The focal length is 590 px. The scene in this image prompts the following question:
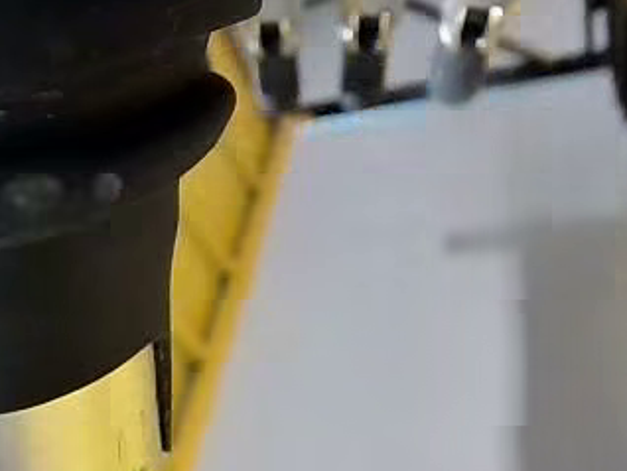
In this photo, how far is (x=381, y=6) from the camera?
0.15 metres

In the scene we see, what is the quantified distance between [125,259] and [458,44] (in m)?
0.12

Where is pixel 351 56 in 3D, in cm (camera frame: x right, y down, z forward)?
(1.1, -5.2, 16.9)

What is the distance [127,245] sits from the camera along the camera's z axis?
68 millimetres

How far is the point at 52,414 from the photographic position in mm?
73

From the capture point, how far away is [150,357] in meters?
0.08

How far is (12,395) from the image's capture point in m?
0.07

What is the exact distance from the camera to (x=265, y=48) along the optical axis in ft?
0.52

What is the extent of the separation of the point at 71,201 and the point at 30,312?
15 mm

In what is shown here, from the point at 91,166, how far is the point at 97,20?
15 millimetres

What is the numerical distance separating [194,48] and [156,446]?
56 millimetres

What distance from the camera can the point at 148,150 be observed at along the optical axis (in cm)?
6.4

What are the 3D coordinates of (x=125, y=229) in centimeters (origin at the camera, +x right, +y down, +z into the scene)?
(-2.1, -0.1, 6.7)

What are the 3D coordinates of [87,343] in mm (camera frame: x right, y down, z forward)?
(-26, 12, 70)

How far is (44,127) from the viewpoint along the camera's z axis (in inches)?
2.26

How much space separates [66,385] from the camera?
72 millimetres
